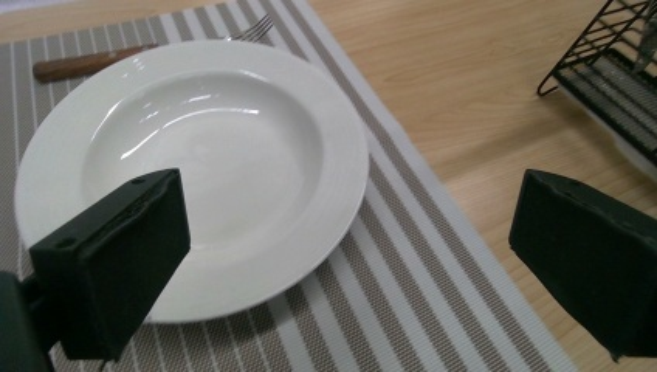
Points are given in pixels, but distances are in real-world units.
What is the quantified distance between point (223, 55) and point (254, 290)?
0.186 meters

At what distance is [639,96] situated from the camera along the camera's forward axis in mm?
296

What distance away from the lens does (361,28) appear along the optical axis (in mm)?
351

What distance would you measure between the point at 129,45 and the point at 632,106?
45.6 cm

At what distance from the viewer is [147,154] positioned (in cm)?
24.1

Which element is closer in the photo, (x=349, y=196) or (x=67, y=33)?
(x=349, y=196)

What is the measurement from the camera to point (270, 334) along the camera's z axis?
0.637 feet

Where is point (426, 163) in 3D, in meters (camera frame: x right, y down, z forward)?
(0.078, -0.018, 0.266)

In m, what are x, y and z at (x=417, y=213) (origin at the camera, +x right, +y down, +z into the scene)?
(0.064, 0.019, 0.242)

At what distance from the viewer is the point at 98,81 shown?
23.6cm

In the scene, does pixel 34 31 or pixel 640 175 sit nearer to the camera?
pixel 640 175

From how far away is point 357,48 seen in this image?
33.3 cm

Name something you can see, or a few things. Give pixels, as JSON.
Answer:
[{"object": "fork", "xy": [116, 53]}]

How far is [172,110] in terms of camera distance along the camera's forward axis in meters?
0.255

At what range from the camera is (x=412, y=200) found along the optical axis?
0.809ft

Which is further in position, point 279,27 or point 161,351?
point 279,27

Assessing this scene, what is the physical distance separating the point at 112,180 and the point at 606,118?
1.210 ft

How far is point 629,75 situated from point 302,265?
13.67 inches
